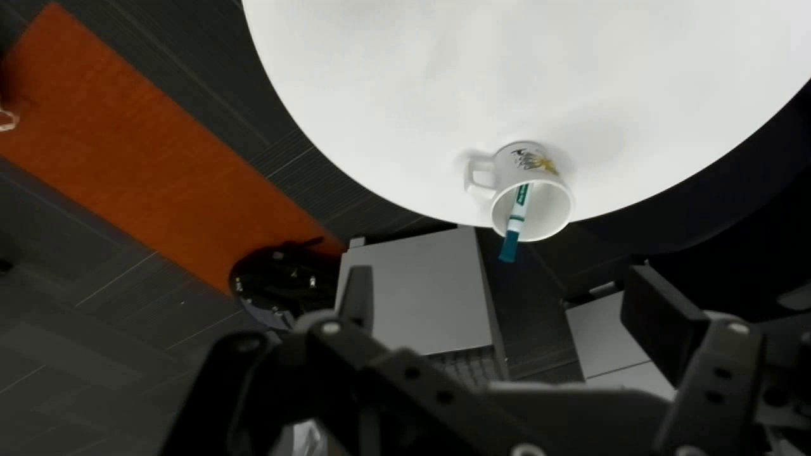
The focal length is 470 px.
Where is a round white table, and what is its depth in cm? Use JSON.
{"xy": [411, 94], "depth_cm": 51.7}
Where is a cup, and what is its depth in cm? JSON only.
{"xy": [514, 164], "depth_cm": 52.1}
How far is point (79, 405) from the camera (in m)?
2.78
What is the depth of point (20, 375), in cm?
252.3
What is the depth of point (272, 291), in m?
1.68
